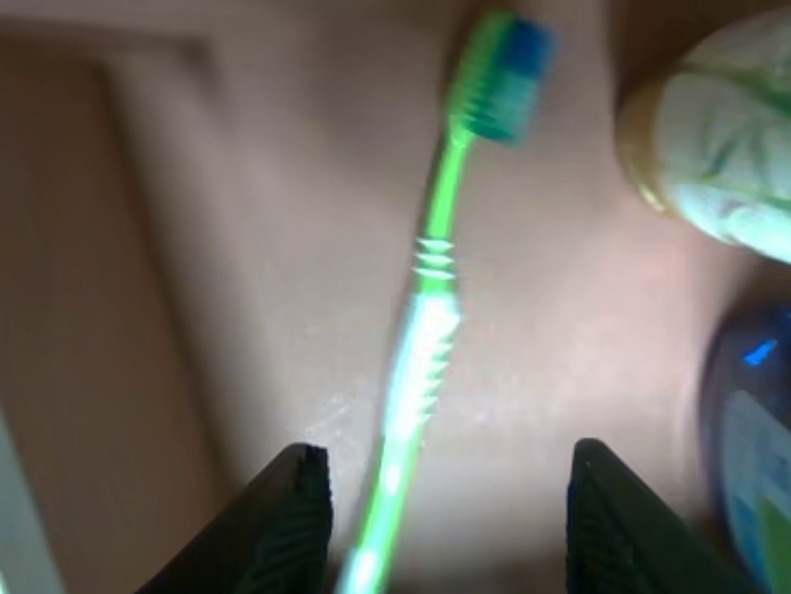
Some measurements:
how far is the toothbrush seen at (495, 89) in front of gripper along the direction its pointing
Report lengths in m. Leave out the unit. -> 0.099
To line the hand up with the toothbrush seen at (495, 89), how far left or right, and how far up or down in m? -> 0.016 to the right, 0.027 up
